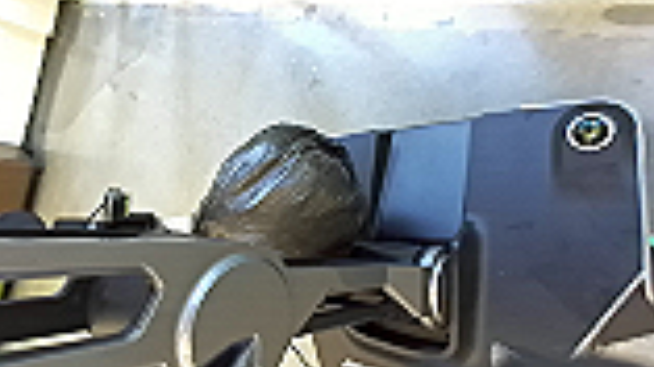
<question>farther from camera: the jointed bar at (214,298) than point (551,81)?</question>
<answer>no</answer>
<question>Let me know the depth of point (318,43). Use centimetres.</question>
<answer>Approximately 125.7 centimetres.</answer>
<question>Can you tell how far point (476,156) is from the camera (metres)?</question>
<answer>Somewhere near 0.621 metres.</answer>
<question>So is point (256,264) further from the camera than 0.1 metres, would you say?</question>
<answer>yes</answer>
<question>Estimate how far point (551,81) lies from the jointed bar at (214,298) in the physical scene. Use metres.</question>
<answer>My estimate is 0.815 metres.</answer>
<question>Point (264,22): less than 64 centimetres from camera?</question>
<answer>no</answer>
